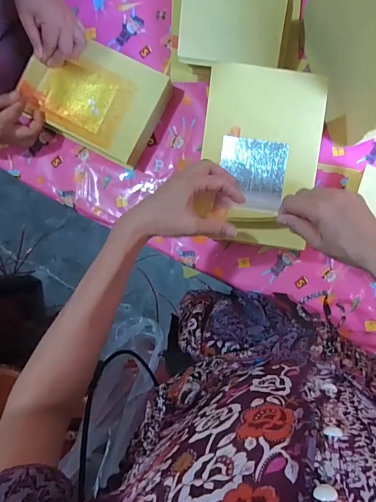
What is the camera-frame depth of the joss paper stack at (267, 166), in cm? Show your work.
Edge pixels: (269, 67), (244, 242)
Physical span across the line of sight ≈ 24.1 cm
Apparent span = √((269 - 244)² + (242 - 67)²) = 177 px
Focal length ≈ 340 px
Depth = focal length · physical span / apparent span = 340 · 24.1 / 177 = 46.3 cm
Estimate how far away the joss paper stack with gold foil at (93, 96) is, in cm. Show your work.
Edge pixels: (27, 63), (155, 127)
Physical span across the line of sight ≈ 25.0 cm
Apparent span = √((155 - 27)² + (127 - 63)²) = 143 px
Depth = focal length · physical span / apparent span = 340 · 25.0 / 143 = 59.4 cm
